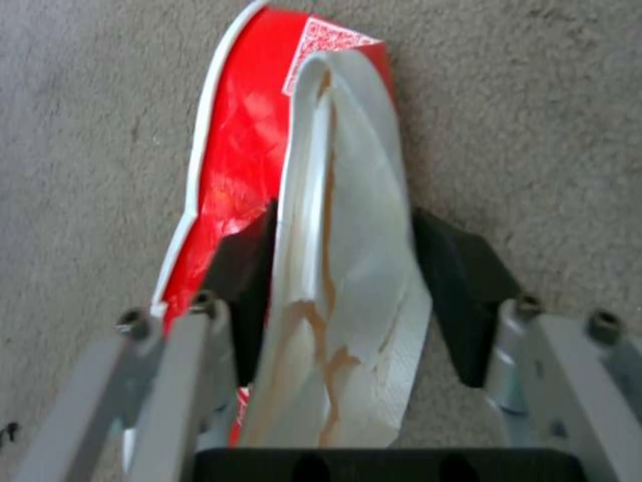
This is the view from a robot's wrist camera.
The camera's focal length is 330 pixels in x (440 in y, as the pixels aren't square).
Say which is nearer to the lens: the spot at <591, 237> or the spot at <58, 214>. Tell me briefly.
Going with the spot at <591, 237>.
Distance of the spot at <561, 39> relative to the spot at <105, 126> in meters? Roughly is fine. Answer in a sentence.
I'd say 0.20 m.
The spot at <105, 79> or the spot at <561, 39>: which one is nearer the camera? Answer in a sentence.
It's the spot at <561, 39>.
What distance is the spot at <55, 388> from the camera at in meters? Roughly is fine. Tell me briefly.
Around 0.17 m.
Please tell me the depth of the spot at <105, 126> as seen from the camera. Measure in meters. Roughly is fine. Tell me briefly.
Around 0.17 m.
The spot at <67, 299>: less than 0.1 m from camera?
No.
